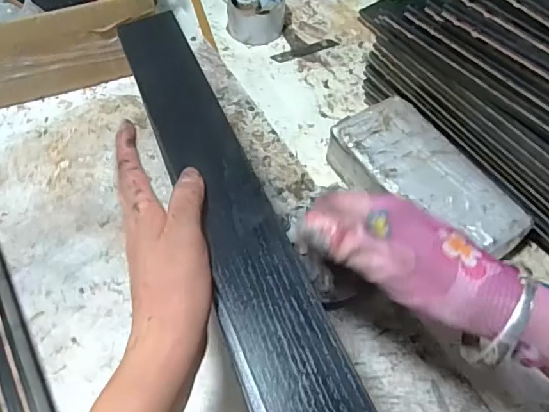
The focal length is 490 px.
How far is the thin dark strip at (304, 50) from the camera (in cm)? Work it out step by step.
Edges: (272, 59), (335, 40)
Real span ~ 9.5 cm
Apparent span = sqrt((335 - 272)**2 + (59 - 40)**2) = 66 px
Depth = focal length * real span / apparent span = 490 * 9.5 / 66 = 70.5 cm
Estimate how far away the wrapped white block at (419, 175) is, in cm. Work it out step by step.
Edges: (348, 116), (501, 258)
Real span ~ 22.5 cm
Apparent span = sqrt((501 - 348)**2 + (258 - 116)**2) = 209 px
Depth = focal length * real span / apparent span = 490 * 22.5 / 209 = 52.8 cm
